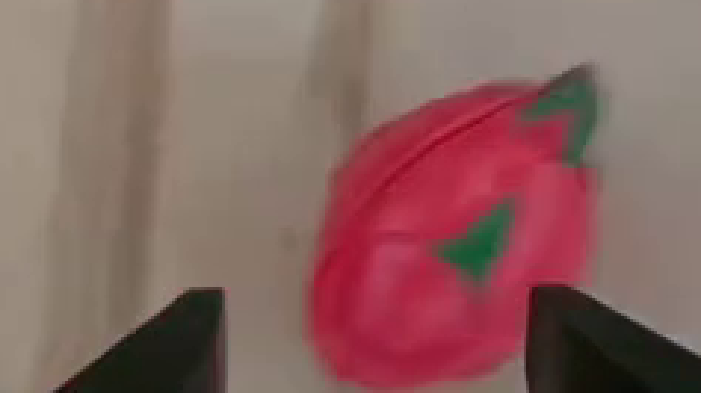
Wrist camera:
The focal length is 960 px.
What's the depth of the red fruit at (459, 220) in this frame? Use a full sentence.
Looking through the camera, the red fruit at (459, 220) is about 16.6 cm away.

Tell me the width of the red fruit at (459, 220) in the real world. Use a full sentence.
The breadth of the red fruit at (459, 220) is about 4.8 cm.

